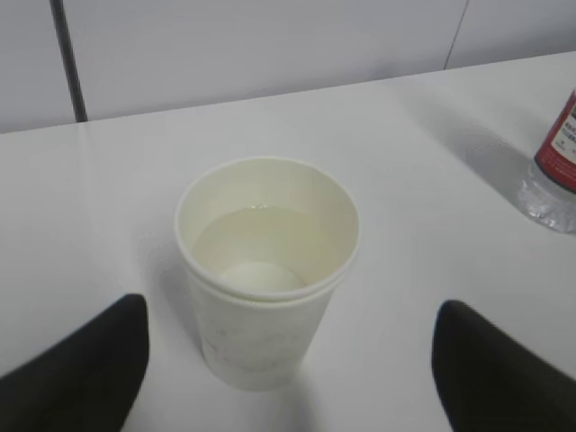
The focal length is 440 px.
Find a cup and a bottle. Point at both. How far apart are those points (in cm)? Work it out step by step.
Cup: pixel (266, 227), depth ≈ 21.3 cm
Bottle: pixel (546, 195), depth ≈ 29.7 cm
Gap across the image ≈ 18.3 cm
Depth gap = 29.7 - 21.3 = 8.4 cm
Distance = sqrt(gap across the image^2 + depth gap^2) = sqrt(18.3^2 + 8.4^2) = 20.1 cm
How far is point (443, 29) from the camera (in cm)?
47.7
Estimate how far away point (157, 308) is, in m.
0.226
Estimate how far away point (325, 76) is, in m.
0.441
